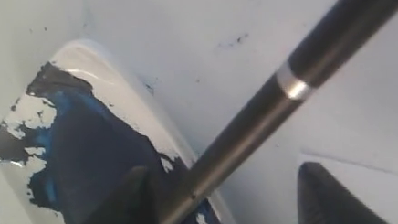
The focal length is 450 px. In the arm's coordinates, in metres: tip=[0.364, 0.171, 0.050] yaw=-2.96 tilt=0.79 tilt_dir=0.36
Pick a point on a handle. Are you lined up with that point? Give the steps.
Handle: at (337, 46)
Where the gripper would land, going straight down: (322, 135)
Error right in the image ≈ 0.019 m
Error up in the image ≈ 0.048 m
Image right, in the arm's axes = (cos(yaw), sin(yaw)) = (cos(-2.96), sin(-2.96)) = (-0.984, -0.181)
Image up, in the arm's axes = (-sin(yaw), cos(yaw)) = (0.181, -0.984)
Move = error right × image right + error up × image up = 0.019 × (-0.984, -0.181) + 0.048 × (0.181, -0.984) = (-0.010, -0.051) m
Target = tip + move = (0.364, 0.171) + (-0.010, -0.051) = (0.354, 0.120) m
Length of the move = √((-0.010)² + (-0.051)²) = 0.052 m
Lined up (within 0.02 m)? 0.052 ≥ 0.02, so no
